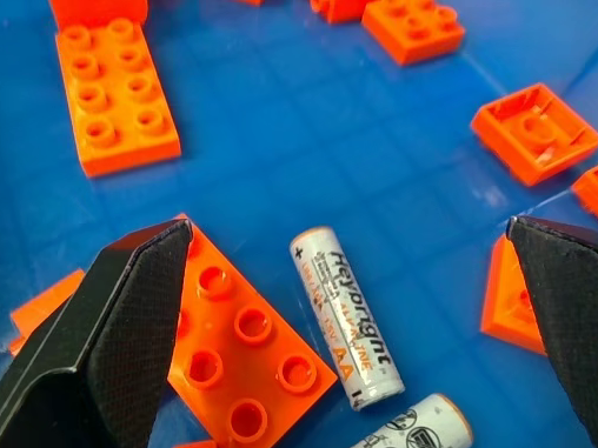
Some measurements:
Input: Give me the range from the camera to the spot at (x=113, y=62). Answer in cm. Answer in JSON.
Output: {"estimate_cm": 16.0}
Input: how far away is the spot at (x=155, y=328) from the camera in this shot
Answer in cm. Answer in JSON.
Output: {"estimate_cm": 7.9}
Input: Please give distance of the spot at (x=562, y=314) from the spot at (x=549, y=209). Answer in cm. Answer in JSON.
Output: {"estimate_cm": 8.9}
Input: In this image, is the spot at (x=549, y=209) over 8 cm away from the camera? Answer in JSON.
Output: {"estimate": true}
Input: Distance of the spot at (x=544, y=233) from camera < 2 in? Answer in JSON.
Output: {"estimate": false}
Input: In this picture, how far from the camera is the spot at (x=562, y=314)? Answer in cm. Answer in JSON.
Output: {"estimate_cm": 8.7}
